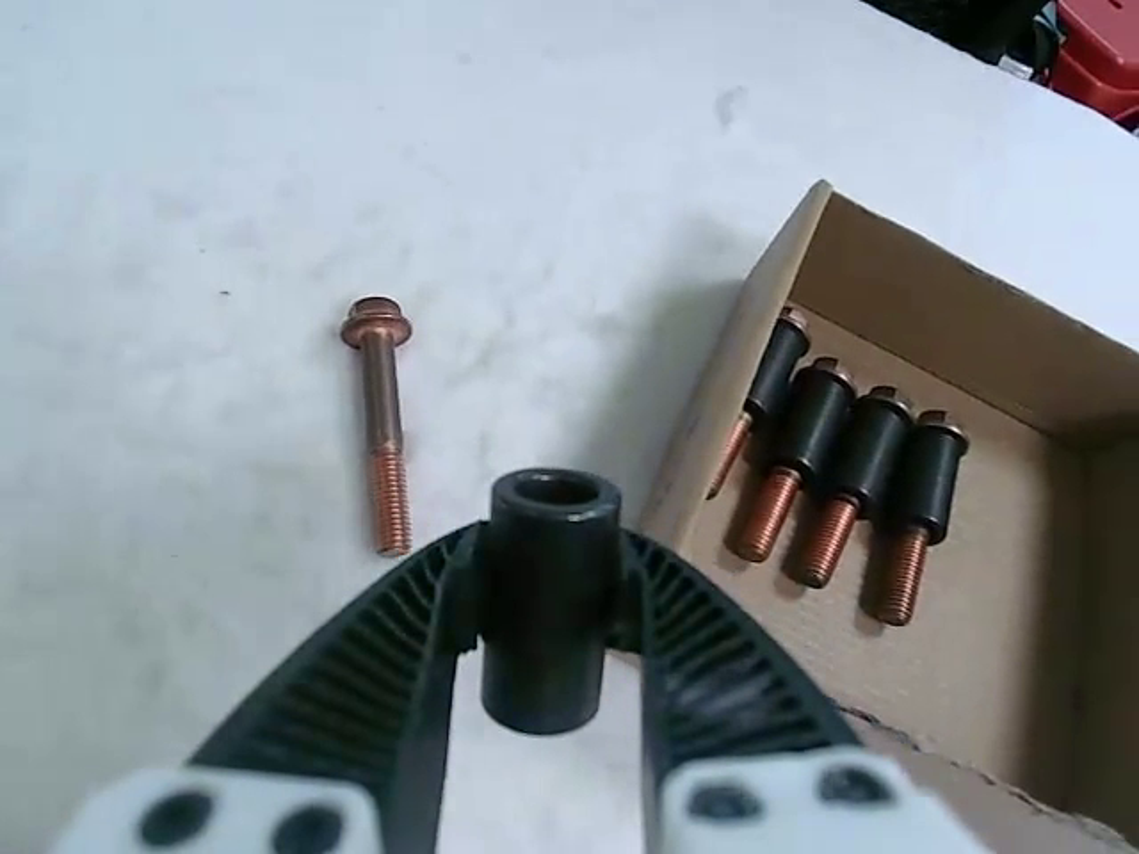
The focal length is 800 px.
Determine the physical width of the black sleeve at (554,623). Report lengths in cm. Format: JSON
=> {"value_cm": 2.0}
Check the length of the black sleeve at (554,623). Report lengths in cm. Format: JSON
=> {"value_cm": 4.2}
